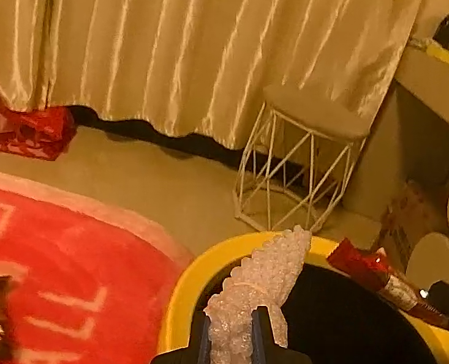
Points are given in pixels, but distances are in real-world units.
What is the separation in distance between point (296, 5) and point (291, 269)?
1266 millimetres

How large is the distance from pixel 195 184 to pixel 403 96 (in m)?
0.853

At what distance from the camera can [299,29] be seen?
1.260 meters

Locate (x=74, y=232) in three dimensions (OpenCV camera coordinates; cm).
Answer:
(-13.3, 4.2, 31.1)

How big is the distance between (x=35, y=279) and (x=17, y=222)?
0.227 ft

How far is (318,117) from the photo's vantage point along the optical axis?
1.093m

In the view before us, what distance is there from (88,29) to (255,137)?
0.744 meters

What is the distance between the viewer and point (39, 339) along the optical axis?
216 millimetres

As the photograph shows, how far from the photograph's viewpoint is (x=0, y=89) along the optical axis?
3.993 ft

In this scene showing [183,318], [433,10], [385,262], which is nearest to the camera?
[385,262]

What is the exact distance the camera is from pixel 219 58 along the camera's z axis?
130.8 cm

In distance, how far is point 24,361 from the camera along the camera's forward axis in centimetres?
19.8

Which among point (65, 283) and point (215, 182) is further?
point (215, 182)

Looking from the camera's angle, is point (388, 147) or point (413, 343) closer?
point (413, 343)

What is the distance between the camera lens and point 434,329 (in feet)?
0.979

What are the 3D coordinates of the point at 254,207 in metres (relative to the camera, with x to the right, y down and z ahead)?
(0.105, 0.091, 1.349)

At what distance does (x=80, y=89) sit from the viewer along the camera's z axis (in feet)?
4.562
